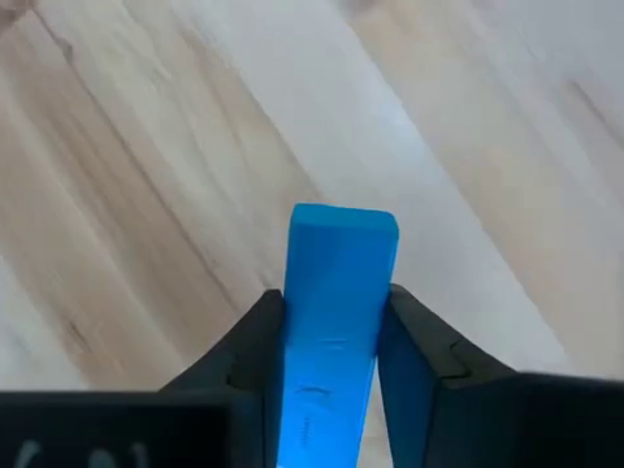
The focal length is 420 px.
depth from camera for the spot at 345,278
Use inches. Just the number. 3.6
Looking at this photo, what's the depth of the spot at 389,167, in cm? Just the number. 15.9
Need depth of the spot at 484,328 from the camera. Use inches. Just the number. 6.4
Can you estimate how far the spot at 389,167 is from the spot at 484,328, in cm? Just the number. 6.9
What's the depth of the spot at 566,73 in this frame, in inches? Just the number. 6.0
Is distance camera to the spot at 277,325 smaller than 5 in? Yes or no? Yes
